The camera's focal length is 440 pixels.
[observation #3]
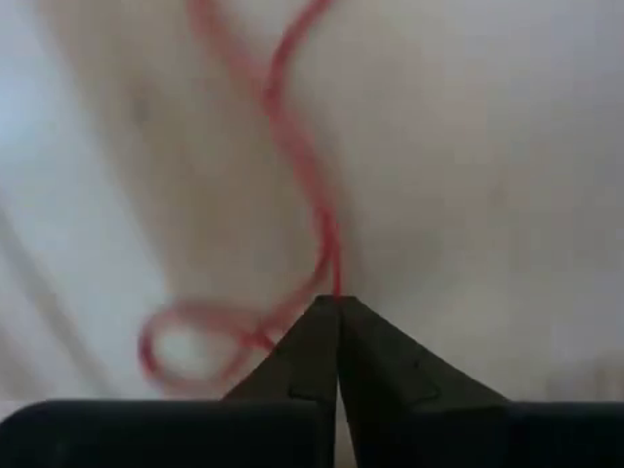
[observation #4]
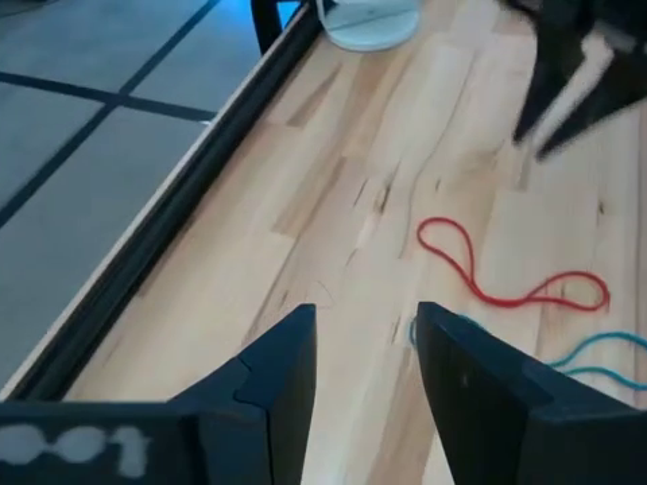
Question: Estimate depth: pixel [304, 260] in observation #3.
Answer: 11.0 centimetres

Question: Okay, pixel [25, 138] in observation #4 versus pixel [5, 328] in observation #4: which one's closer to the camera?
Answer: Pixel [5, 328] in observation #4

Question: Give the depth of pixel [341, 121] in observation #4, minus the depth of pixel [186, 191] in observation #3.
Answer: 30.0 centimetres

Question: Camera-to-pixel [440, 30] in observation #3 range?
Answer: 8.5 centimetres

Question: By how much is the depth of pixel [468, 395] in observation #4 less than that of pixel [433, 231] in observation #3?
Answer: 2.7 centimetres

